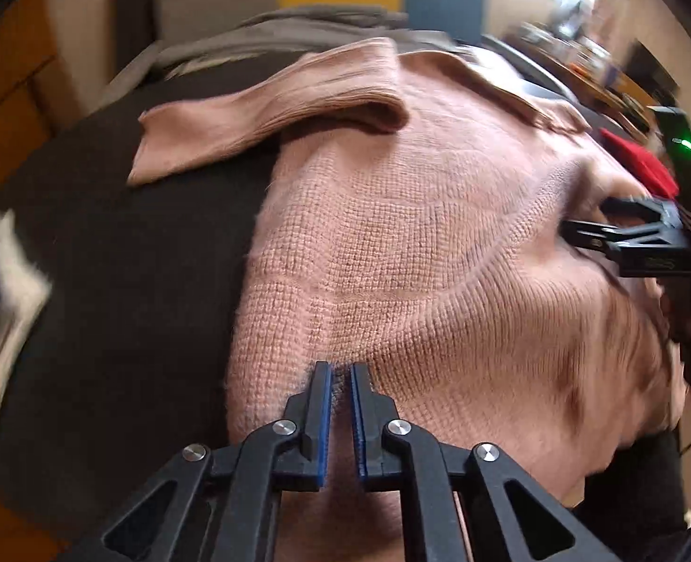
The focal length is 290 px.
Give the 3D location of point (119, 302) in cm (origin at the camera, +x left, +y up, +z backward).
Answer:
(14.4, -1.3, -14.2)

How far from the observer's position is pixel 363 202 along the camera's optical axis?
147 millimetres

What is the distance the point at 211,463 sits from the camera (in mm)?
57

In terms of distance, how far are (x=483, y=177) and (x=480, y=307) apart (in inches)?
3.90

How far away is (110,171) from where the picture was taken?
0.667 feet

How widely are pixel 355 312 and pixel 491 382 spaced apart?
0.231 feet

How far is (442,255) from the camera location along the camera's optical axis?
131 millimetres

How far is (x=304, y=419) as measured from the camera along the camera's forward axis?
7.5 centimetres

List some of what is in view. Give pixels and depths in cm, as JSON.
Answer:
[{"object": "pink knitted sweater", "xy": [418, 228], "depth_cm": 14.0}, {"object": "bare black counter", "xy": [122, 266], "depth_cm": 15.3}]

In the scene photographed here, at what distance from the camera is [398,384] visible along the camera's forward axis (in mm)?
109

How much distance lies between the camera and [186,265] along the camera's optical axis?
15.6cm

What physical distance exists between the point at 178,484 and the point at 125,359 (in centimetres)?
12.1

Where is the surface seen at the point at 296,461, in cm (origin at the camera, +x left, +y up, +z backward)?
(1.3, -4.6, -6.3)

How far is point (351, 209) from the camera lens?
0.473 ft

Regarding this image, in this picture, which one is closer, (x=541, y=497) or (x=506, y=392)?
(x=541, y=497)

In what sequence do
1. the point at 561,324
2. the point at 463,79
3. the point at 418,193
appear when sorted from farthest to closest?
1. the point at 463,79
2. the point at 418,193
3. the point at 561,324

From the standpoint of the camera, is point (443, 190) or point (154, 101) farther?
point (154, 101)

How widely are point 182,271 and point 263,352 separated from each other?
3.58 inches
